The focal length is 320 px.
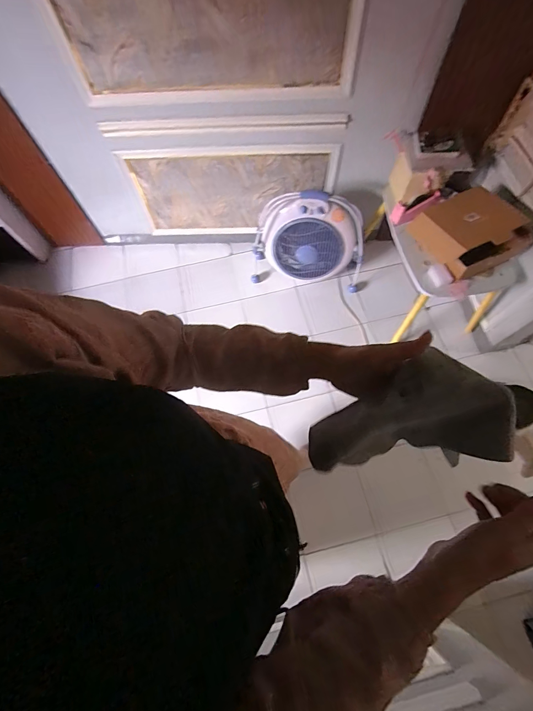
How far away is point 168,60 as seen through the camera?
117.9 centimetres

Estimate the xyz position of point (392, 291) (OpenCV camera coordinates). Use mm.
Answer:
(686, -346, 1751)

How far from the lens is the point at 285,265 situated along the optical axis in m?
1.719

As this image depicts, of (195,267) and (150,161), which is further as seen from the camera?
(195,267)

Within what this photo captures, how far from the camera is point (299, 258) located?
5.419 ft

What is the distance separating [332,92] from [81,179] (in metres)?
1.266

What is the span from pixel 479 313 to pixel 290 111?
1217 millimetres

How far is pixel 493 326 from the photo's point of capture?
1.486m

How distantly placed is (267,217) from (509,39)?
99.6cm

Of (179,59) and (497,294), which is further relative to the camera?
(497,294)

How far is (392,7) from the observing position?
990mm

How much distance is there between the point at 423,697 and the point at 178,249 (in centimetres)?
214.9

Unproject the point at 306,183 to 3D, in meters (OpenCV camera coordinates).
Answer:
(0.197, -0.846, 1.592)

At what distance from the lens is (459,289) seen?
4.074ft

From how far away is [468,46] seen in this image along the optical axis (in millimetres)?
1079

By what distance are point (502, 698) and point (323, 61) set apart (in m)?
1.751

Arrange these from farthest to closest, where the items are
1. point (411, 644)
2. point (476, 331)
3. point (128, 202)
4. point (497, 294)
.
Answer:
point (128, 202), point (476, 331), point (497, 294), point (411, 644)

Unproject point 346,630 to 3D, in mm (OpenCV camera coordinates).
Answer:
(79, 269, 311)

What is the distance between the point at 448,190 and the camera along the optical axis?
1.393 metres

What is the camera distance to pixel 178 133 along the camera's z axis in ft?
4.610

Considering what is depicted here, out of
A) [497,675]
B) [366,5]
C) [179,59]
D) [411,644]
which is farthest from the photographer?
[179,59]

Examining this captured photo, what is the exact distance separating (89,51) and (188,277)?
100.3cm

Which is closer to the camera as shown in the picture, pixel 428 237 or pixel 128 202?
pixel 428 237
